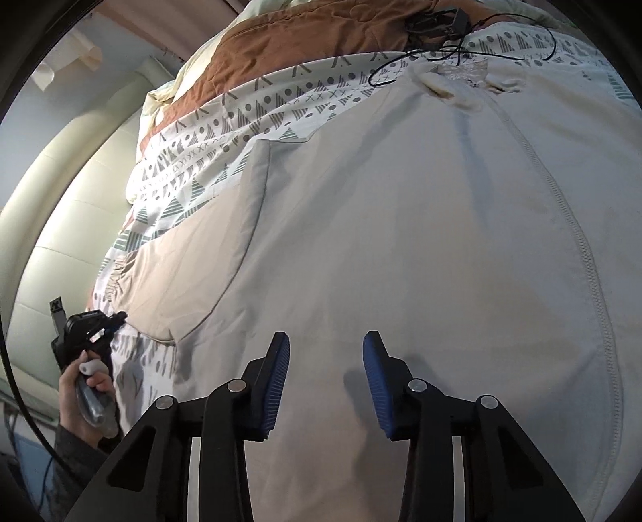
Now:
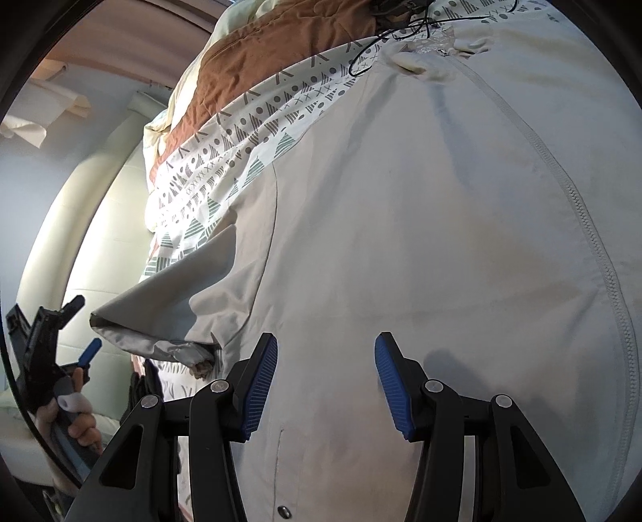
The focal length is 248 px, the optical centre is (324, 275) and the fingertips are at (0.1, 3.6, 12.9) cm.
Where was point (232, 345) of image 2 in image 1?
[185, 343]
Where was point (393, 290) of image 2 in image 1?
[389, 318]
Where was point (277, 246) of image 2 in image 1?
[258, 245]
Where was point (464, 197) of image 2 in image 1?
[478, 233]
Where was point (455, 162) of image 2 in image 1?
[473, 194]
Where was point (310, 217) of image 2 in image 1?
[302, 221]
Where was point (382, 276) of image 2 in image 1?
[378, 301]
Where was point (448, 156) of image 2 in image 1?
[467, 187]
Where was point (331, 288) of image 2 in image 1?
[316, 302]
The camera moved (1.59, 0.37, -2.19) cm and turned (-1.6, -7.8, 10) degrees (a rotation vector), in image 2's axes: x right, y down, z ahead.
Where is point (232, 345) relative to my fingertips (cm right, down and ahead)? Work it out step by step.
In image 1: (185, 343)
Lens distortion: too large to triangulate
Estimated depth ≈ 26.2 cm
Right of the camera ≈ -10.5 cm
Down from the camera ≈ 8.1 cm
From the fingertips = (right, down, depth) − fingertips = (-10.5, 8.1, 26.2) − (0.1, 3.6, 12.9) = (-10.6, 4.5, 13.3) cm
Between the fingers? no
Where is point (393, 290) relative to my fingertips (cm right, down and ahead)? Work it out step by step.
In image 1: (389, 318)
Lens distortion: small
Corrected for the turn = (389, 318) rotated by (1.6, 7.8, -10) degrees = (432, 297)
Disparity in x = 432 − 393 = 39 px
Pixels from centre = 432 − 324 = 108 px
Depth = (focal length × move right − pixels from centre × move ahead) / disparity = (248 × 1.59 − 108 × (-2.19)) / 39 = (394.32 − (-236.52)) / 39 = 630.84 / 39 = 16.2 cm
Right of the camera ≈ 4.7 cm
Down from the camera ≈ 1.0 cm
From the fingertips = (right, down, depth) − fingertips = (4.7, 1.0, 16.2) − (0.1, 3.6, 12.9) = (4.6, -2.6, 3.3) cm
Between the fingers? no
